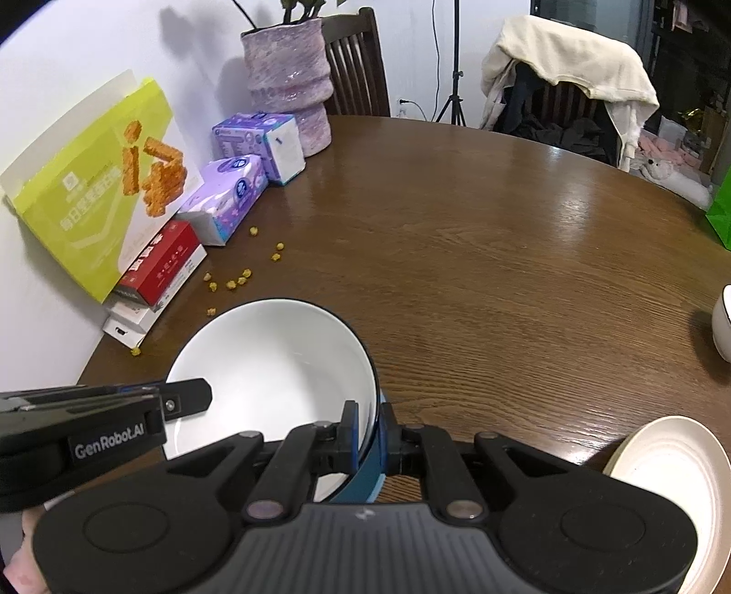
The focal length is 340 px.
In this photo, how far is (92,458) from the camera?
0.236 ft

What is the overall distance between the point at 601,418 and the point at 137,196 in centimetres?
53.3

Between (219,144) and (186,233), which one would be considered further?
(219,144)

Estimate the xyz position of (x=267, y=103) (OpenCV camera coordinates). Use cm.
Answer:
(-15.2, -34.6, 42.0)

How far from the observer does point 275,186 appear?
1.581 feet

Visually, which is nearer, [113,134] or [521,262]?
[113,134]

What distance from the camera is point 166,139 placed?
30.4 cm

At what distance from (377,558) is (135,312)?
0.403 metres

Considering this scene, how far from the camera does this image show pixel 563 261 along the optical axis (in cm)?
35.7

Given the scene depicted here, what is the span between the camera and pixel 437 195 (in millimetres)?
436

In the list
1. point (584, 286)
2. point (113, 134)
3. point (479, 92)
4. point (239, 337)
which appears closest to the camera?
point (239, 337)

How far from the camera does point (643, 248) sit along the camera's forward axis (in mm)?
365

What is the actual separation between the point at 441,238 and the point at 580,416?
250 millimetres

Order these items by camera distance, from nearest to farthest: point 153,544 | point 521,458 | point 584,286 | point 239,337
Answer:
point 153,544, point 521,458, point 239,337, point 584,286

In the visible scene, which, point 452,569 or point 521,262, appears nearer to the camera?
point 452,569

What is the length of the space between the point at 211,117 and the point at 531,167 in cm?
53.9

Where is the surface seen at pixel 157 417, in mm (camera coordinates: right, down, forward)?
(-82, 34, 111)

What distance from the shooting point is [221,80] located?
0.415 meters

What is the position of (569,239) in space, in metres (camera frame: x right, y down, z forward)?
(0.265, -0.118, 0.378)

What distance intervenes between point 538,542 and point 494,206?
17.70 inches

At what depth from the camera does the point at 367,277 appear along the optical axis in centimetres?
36.1

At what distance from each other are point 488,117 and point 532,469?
54.56 inches

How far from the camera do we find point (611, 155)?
0.953 metres
